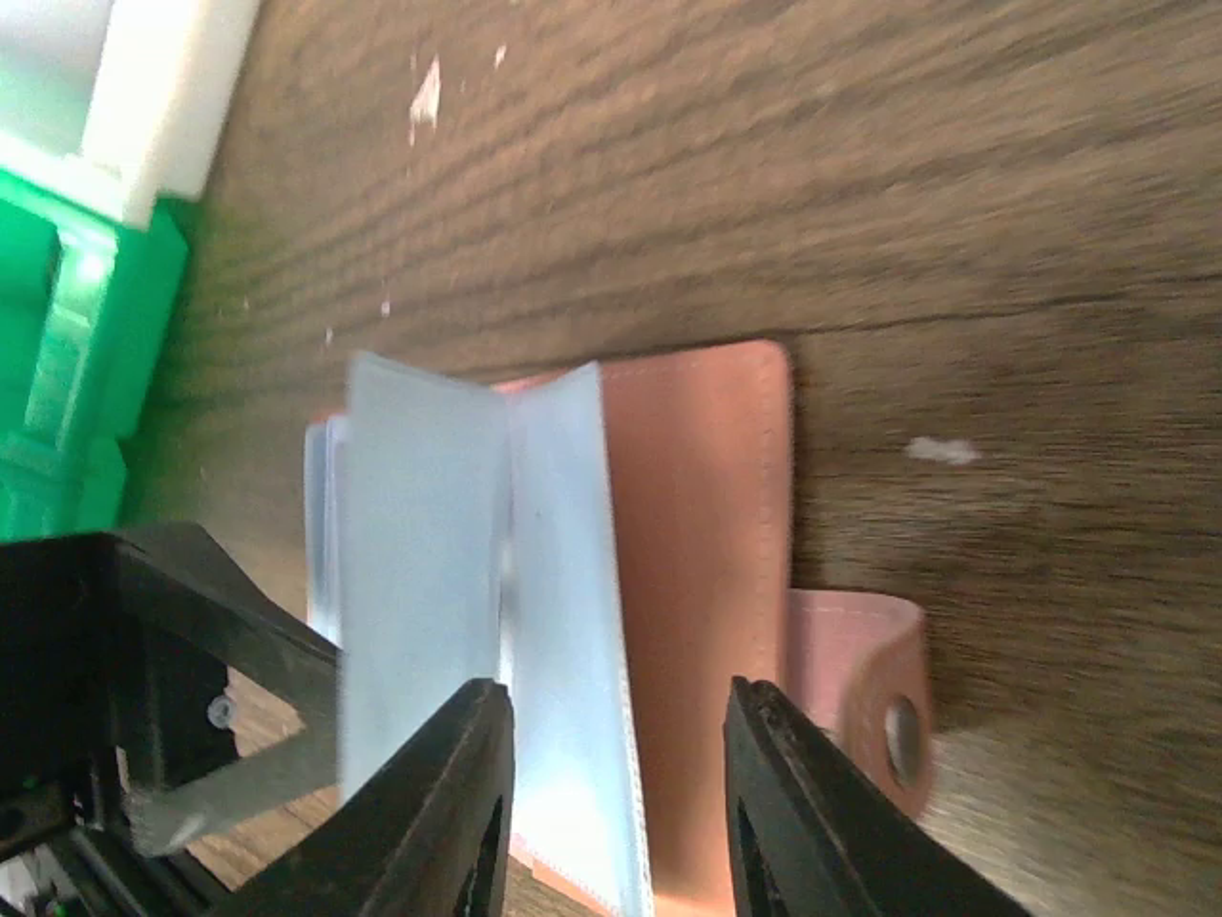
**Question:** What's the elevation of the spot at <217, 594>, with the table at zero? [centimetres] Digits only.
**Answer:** 6.0

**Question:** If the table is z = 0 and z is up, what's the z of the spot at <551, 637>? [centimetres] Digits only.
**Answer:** 1.7

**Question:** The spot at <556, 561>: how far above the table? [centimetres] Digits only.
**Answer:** 1.7

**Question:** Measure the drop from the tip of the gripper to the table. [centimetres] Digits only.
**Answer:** 4.1

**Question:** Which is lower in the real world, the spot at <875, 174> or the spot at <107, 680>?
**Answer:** spot at <875, 174>

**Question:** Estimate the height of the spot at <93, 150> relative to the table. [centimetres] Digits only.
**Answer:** 4.5

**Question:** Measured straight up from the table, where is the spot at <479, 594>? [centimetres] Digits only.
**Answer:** 2.5

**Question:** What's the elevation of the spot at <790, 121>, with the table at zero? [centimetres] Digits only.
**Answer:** 0.0

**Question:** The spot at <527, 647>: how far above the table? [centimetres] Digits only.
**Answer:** 1.6

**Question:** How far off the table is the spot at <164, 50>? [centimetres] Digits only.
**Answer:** 3.3

